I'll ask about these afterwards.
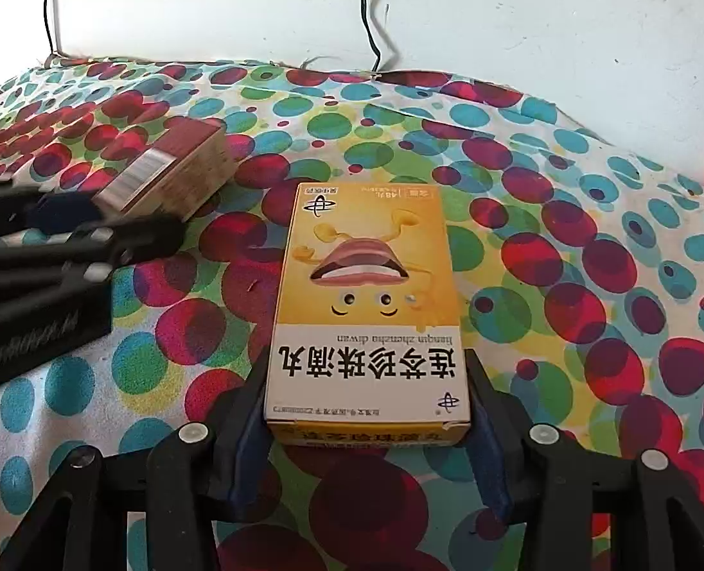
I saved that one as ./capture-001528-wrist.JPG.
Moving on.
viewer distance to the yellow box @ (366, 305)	110mm
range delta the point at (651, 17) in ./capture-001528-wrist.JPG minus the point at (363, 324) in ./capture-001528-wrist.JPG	38mm
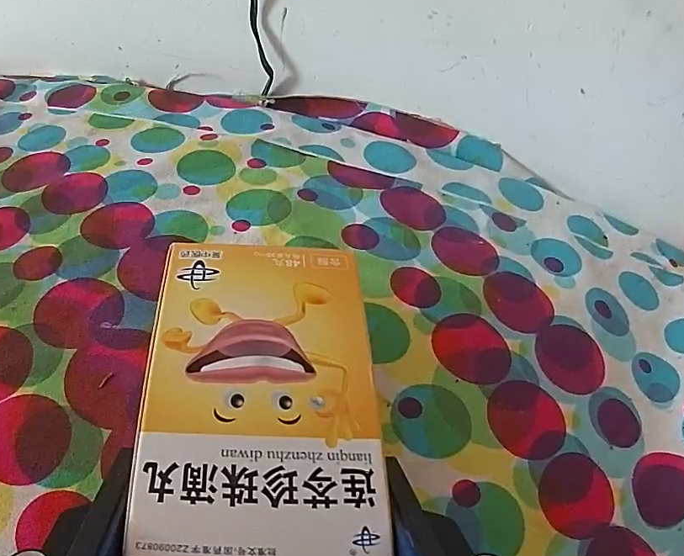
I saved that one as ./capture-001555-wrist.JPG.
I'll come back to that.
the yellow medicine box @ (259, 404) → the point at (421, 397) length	67mm
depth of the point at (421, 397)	157mm
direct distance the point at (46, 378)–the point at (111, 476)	61mm
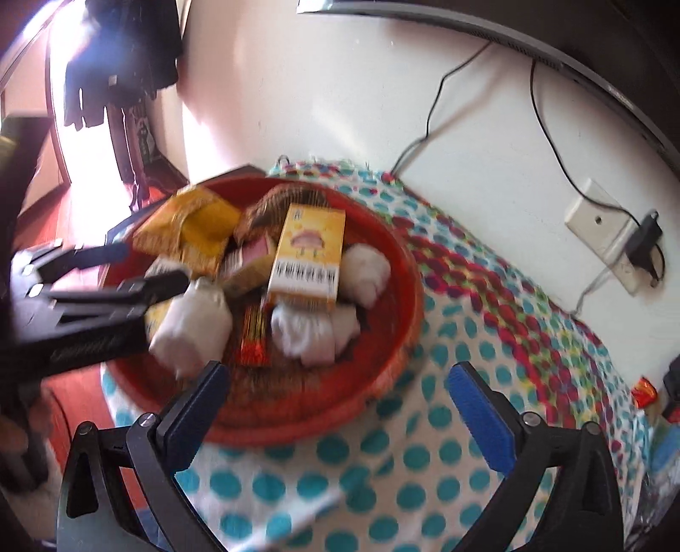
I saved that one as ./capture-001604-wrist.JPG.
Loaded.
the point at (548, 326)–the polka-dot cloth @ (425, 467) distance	289mm
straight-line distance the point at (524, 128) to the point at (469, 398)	386mm
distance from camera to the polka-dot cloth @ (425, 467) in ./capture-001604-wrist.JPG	174mm
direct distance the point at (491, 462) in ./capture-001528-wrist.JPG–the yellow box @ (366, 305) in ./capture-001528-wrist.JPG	54mm
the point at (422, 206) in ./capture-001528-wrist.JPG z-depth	130mm
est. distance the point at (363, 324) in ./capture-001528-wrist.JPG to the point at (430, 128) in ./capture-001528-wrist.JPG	156mm
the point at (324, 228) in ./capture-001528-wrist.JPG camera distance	126mm
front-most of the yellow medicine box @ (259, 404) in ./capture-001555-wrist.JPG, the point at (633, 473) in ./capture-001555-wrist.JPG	the yellow medicine box @ (259, 404) in ./capture-001555-wrist.JPG
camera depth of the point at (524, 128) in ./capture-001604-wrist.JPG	251mm
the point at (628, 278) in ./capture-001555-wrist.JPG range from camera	227mm
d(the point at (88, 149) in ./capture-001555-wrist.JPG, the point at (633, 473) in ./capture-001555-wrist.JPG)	265mm
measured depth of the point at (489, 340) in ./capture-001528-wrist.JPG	141mm
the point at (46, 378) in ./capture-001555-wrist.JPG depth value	135mm
